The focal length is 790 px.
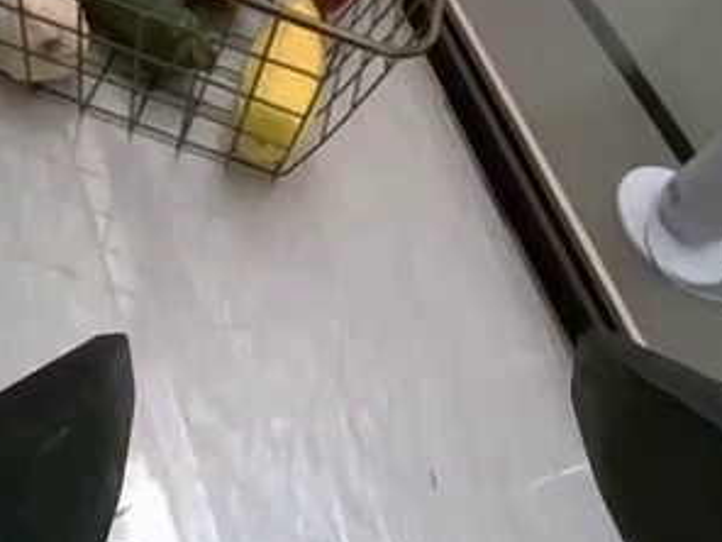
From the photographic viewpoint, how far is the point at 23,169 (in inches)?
14.08

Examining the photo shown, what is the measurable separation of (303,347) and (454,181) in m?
0.14

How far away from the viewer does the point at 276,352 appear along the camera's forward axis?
358 millimetres

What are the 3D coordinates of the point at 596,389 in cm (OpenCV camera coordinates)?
(2.9, 1.5, 10.5)

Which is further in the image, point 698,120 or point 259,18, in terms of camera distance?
point 698,120

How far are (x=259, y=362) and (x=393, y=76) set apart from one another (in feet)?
0.69

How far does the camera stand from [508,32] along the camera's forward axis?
6.369 ft

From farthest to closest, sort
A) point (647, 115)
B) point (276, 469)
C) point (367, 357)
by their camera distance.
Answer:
point (647, 115) → point (367, 357) → point (276, 469)

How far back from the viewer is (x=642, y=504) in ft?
0.31

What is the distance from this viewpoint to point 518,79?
6.111ft

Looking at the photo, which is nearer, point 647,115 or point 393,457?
point 393,457

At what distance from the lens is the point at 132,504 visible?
30.3 cm

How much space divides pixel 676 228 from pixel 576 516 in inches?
58.26

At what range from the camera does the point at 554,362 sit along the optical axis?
410mm

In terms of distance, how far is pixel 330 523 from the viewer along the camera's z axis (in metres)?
0.33

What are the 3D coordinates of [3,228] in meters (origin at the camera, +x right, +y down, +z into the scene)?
(-0.159, -0.019, 0.340)

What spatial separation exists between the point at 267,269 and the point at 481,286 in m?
0.11
